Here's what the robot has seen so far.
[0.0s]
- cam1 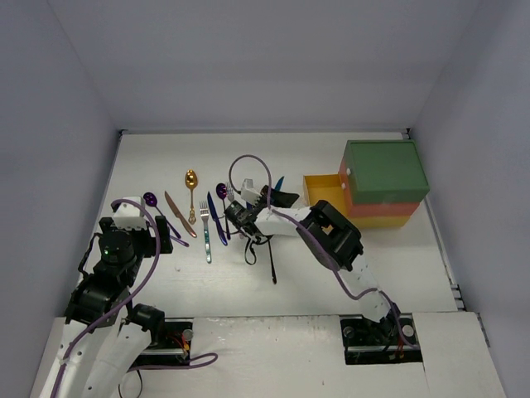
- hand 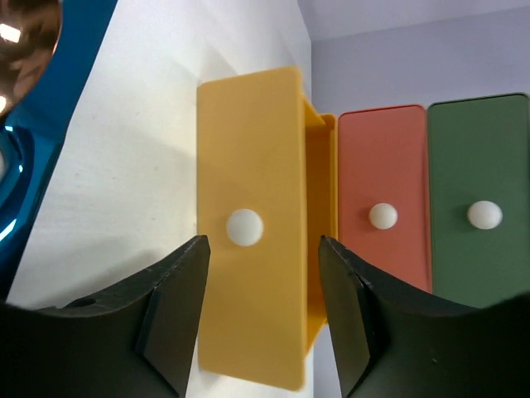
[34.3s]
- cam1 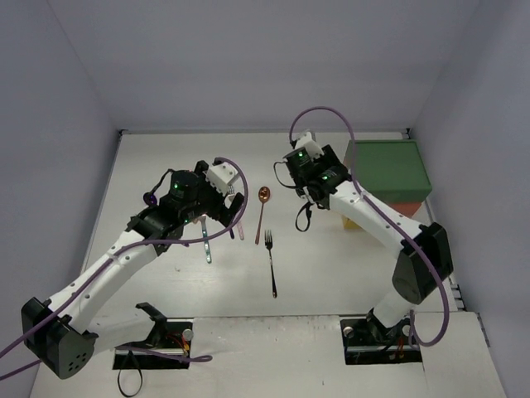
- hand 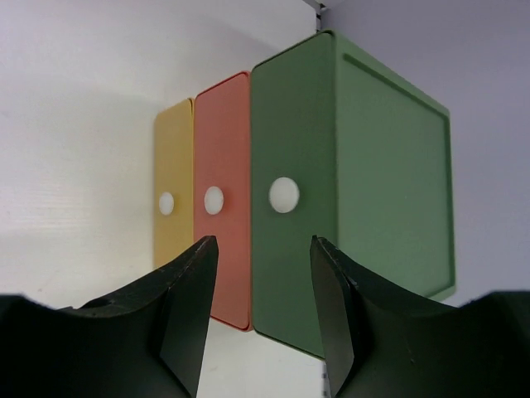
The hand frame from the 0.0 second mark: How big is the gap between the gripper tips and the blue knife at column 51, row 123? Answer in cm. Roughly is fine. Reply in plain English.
Distance is 9 cm.
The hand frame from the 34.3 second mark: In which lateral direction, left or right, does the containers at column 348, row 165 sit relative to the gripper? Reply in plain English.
Should be right.
